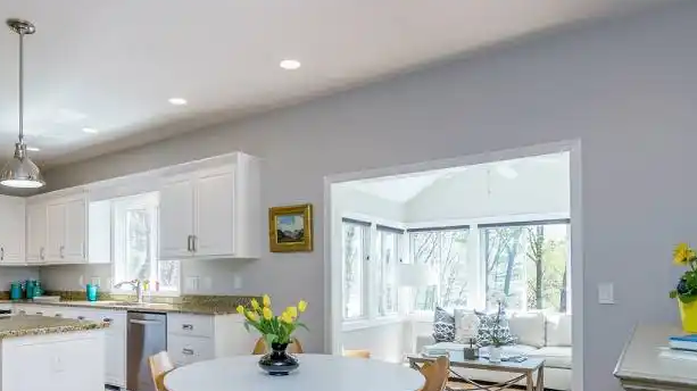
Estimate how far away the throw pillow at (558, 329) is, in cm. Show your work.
Endpoints: (558, 312), (558, 346)
True span ≈ 35.8 cm
Span in pixels = 346 − 312 = 34 px
Focal length ≈ 530 px
Distance from the camera = focal length × true span ÷ span in pixels = 530 × 35.8 ÷ 34 = 558.1 cm
